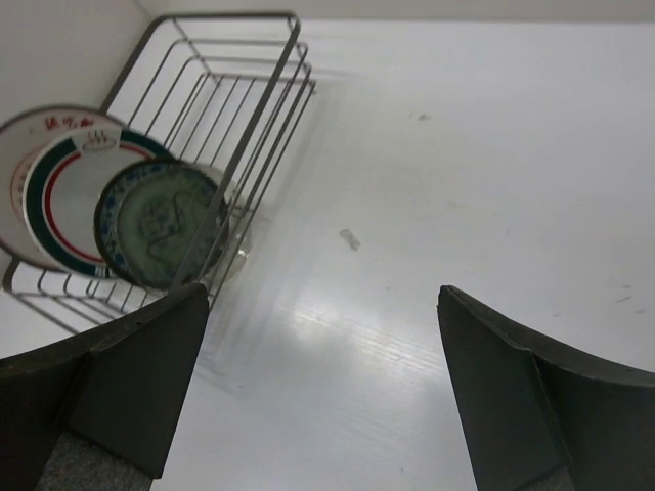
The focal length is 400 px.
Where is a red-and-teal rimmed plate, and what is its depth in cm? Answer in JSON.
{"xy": [69, 176], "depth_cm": 42.9}
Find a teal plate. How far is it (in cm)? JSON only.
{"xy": [150, 210], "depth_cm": 43.9}
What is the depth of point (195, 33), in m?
0.685
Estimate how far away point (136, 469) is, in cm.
9.8
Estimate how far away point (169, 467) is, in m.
0.428
